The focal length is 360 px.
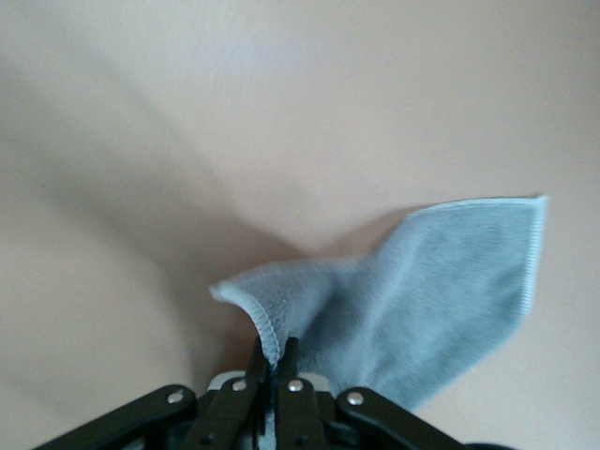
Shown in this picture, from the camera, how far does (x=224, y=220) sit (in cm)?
20.1

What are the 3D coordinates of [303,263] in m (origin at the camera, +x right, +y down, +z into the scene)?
(0.001, 0.022, 0.218)

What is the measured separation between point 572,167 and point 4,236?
0.336 m

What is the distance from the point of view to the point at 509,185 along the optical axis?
23.1 centimetres

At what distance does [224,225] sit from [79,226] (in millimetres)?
74

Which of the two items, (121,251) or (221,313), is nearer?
(121,251)

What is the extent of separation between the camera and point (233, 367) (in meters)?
0.228

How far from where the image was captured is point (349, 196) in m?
0.212

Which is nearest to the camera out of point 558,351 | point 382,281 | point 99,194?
point 99,194

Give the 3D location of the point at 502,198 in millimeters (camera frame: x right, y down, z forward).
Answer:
(128, -18, 231)

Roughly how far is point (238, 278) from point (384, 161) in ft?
0.358

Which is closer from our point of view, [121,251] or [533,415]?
[121,251]

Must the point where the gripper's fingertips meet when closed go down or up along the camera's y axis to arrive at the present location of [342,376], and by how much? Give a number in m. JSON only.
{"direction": "down", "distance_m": 0.030}

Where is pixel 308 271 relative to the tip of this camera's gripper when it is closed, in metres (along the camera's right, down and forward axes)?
(0.014, -0.036, 0.027)

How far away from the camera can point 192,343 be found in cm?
21.8

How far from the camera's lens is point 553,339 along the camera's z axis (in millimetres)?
278

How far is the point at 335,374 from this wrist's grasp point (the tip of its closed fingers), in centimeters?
6.4

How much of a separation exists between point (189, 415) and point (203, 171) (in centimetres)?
12.2

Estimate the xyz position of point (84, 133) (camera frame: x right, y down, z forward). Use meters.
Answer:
(-0.106, -0.045, 0.176)

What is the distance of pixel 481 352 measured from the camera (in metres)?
0.255

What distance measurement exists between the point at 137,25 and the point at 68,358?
0.182 m

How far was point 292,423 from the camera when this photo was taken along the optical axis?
0.093 m

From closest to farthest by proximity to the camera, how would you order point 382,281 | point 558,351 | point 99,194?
point 99,194
point 382,281
point 558,351

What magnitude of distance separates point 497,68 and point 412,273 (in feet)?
0.424

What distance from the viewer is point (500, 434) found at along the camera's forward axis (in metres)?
0.296

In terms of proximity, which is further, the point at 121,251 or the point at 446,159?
the point at 446,159

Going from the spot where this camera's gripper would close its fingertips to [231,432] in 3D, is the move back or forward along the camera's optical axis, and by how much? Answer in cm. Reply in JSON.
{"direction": "back", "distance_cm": 7.4}
